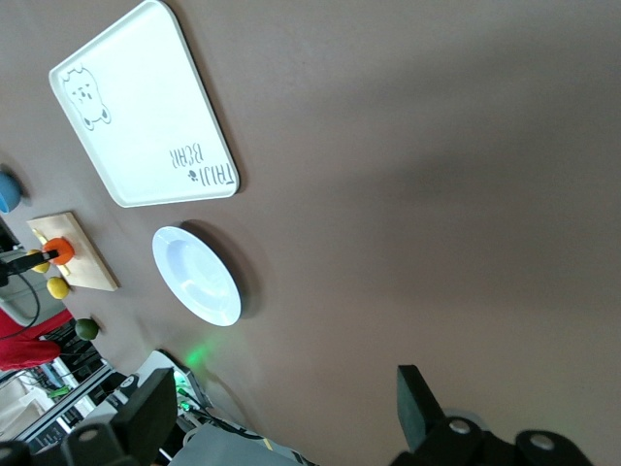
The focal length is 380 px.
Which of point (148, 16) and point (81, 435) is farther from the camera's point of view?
point (148, 16)

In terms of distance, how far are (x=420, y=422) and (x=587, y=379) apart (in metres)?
0.40

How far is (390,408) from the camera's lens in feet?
2.03

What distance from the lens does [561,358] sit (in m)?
0.40

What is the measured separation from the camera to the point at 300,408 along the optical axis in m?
0.80

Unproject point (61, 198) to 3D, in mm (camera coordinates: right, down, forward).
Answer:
(-638, -92, 944)

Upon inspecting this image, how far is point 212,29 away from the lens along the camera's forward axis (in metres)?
0.44

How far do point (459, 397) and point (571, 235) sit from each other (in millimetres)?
292

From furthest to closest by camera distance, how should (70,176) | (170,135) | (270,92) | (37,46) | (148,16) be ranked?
(70,176), (37,46), (170,135), (148,16), (270,92)

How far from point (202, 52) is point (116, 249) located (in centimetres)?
61.7

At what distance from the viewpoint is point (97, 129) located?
0.68m

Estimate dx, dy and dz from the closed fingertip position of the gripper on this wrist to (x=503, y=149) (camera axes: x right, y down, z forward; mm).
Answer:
(181, -135, 170)

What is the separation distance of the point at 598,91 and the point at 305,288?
426mm

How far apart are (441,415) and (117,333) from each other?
138.2 cm

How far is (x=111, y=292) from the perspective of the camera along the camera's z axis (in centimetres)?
109.6

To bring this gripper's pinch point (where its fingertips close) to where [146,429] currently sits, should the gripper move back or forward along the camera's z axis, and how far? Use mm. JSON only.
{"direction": "back", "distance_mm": 43}

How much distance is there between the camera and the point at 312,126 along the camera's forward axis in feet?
1.41

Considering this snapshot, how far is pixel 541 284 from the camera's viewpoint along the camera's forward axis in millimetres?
376

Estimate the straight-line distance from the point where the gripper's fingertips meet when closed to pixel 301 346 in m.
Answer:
0.53

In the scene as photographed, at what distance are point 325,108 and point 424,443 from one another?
366 millimetres

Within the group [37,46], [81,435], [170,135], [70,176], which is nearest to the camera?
[81,435]

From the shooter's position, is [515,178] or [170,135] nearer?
[515,178]

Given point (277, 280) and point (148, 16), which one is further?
point (277, 280)

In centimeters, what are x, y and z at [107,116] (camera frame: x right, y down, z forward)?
(-35.3, -20.2, 64.0)

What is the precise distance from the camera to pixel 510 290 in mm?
397

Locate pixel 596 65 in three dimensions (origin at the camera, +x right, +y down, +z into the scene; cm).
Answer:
(20.7, -12.3, 27.1)

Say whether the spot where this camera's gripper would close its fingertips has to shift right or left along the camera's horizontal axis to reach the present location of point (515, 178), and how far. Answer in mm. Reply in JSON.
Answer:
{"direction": "right", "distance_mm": 195}
